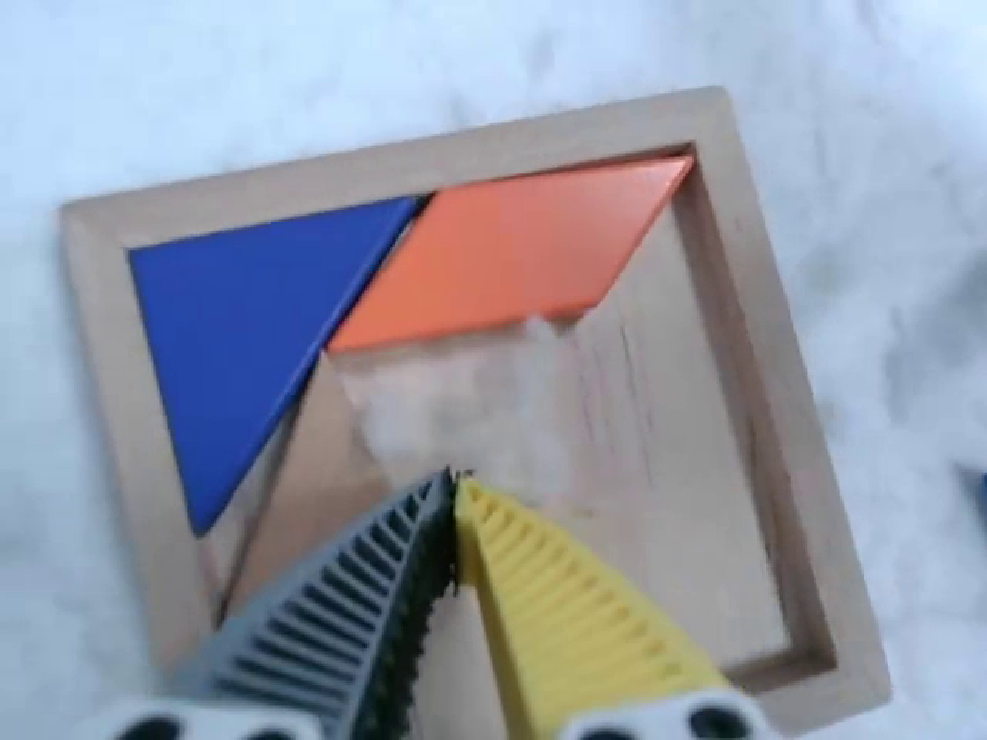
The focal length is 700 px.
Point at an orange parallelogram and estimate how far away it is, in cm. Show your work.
Position in the image: (498, 253)
Edge pixels: (498, 181), (520, 320)
Apparent size = √((520 − 498)² + (320 − 181)²) = 141 px
Actual size ≈ 2.4 cm
Distance = focal length × actual size / apparent size = 700 × 2.4 / 141 = 11.9 cm
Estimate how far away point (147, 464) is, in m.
0.113
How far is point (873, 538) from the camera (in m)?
0.136
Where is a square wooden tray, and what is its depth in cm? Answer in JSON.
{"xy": [734, 538], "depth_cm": 13.0}
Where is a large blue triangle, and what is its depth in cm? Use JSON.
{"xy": [241, 304], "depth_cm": 11.5}
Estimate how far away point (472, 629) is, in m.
0.122
